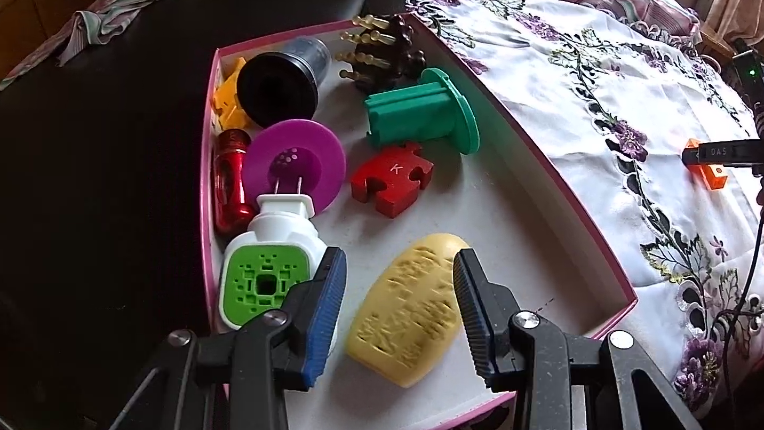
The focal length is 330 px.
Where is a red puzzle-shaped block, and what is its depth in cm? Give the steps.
Location: (395, 173)
Edges: (374, 156), (411, 203)
Size in the image = √((411 − 374)² + (203 − 156)²) = 60 px
True size ≈ 3.4 cm
Depth = focal length × true size ÷ size in the image = 330 × 3.4 ÷ 60 = 18.7 cm
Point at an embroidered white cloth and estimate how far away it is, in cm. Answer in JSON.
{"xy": [612, 101], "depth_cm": 30.3}
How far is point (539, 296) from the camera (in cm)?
15.5
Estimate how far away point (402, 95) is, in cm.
19.6
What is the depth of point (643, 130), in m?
0.277
